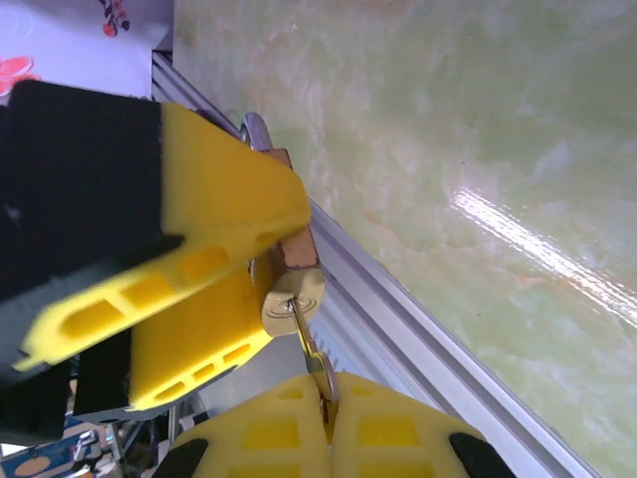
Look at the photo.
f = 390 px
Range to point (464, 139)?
around 20.3 centimeters
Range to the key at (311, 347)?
around 9.2 centimeters
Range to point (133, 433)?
around 215.5 centimeters
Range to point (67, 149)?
around 7.4 centimeters
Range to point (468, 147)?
around 20.1 centimeters
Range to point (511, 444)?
around 20.8 centimeters
